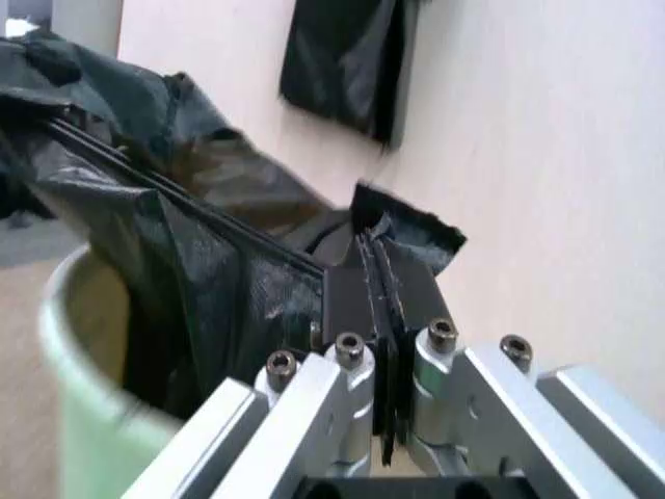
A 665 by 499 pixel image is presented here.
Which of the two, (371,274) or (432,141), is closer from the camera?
(371,274)

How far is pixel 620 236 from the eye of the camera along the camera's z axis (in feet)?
1.673

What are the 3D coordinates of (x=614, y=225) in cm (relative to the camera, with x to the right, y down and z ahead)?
(43.7, -3.2, 51.1)

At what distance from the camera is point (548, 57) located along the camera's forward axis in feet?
1.681

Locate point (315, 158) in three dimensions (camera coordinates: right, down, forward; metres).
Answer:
(-0.026, -0.135, 0.647)

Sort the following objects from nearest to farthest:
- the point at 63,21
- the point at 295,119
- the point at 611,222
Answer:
1. the point at 611,222
2. the point at 295,119
3. the point at 63,21

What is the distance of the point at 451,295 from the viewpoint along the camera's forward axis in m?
0.599

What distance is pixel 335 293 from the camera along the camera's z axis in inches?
4.41

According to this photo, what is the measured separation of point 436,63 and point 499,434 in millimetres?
580

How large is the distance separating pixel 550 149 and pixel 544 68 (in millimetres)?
93

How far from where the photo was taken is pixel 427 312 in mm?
102

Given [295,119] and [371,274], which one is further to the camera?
[295,119]

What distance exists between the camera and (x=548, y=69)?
1.688ft

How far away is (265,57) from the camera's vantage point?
65.3 cm

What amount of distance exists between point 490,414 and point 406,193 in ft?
1.811

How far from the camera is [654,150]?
0.485m

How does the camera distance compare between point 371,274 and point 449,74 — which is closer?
point 371,274

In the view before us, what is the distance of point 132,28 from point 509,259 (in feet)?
2.772

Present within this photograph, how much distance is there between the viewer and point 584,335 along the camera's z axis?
1.775 ft

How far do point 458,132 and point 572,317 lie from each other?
29.1 centimetres

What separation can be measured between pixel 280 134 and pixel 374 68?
20.6cm

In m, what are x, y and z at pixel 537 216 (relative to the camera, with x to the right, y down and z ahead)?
(0.338, -0.044, 0.543)

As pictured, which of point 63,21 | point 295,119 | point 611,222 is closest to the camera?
point 611,222
